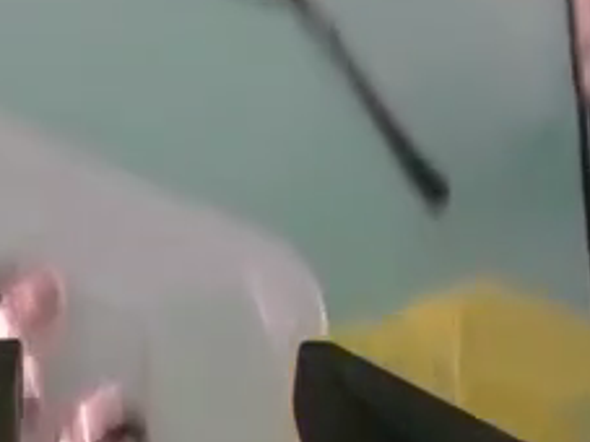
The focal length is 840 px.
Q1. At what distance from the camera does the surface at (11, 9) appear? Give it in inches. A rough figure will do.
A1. Approximately 10 in

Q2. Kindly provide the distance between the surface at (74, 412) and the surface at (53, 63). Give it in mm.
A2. Approximately 112 mm

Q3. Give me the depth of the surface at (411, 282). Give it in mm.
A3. Approximately 374 mm

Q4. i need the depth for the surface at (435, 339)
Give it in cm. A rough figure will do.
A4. Approximately 28 cm

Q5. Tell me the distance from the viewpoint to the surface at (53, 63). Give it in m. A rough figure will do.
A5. Approximately 0.27 m

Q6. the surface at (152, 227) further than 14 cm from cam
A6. Yes

